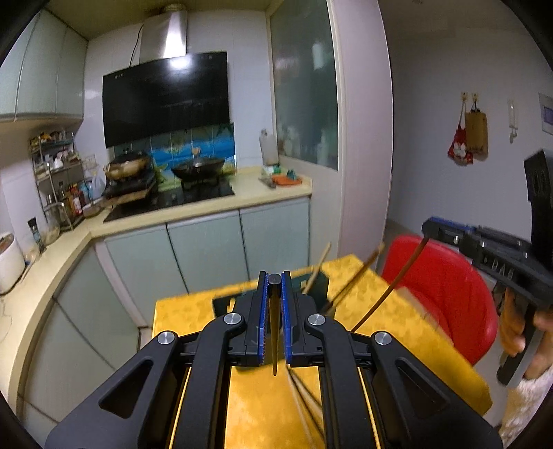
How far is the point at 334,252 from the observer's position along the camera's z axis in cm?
100.7

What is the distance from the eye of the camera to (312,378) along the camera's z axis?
1.094 feet

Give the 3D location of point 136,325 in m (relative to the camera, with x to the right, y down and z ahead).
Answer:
(-0.910, 0.646, 1.065)

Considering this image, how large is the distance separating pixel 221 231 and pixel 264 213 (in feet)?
0.764

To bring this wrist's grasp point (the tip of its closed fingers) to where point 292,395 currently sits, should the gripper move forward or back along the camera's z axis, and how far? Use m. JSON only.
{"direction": "forward", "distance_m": 0.170}

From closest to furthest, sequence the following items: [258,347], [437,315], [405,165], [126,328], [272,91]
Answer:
1. [258,347]
2. [437,315]
3. [126,328]
4. [272,91]
5. [405,165]

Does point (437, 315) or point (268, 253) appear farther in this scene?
point (268, 253)

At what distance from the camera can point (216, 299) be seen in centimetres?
33.9

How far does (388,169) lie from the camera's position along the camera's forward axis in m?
0.899

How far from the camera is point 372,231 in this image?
3.340 ft

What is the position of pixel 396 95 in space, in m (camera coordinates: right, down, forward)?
(1.302, -1.412, 1.676)

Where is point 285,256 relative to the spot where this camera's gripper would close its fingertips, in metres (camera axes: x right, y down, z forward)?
(0.064, 0.140, 1.100)

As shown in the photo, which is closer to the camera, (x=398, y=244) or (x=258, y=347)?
(x=258, y=347)

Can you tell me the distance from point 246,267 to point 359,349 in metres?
1.129

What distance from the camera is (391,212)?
2233 millimetres

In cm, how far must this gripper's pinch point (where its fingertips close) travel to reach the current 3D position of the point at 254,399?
33.3

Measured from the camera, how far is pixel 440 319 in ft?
2.089

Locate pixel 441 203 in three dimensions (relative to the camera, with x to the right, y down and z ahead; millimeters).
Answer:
(1589, -225, 1562)

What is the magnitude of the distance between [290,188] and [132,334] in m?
1.302

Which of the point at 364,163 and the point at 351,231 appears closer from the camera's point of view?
the point at 364,163

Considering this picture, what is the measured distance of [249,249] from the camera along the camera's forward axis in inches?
44.24

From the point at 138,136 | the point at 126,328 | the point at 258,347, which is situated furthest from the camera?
the point at 138,136

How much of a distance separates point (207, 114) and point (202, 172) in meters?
0.428

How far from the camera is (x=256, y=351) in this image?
2.46 inches

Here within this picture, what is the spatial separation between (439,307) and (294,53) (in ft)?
4.937

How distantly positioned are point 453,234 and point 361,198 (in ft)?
2.692

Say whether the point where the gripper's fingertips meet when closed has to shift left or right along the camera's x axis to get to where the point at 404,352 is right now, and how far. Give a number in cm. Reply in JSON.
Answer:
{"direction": "right", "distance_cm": 4.4}
